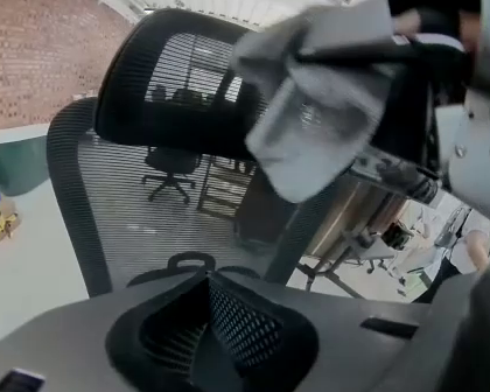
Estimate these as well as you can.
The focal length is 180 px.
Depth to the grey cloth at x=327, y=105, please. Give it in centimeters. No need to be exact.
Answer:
Approx. 10 cm
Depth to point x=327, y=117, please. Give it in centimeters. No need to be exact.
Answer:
Approx. 10 cm
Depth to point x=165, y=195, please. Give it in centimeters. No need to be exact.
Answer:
Approx. 23 cm
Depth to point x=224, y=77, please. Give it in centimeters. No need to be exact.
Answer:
Approx. 16 cm
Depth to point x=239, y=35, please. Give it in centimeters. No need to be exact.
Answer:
Approx. 14 cm
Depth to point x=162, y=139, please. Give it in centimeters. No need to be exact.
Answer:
Approx. 17 cm
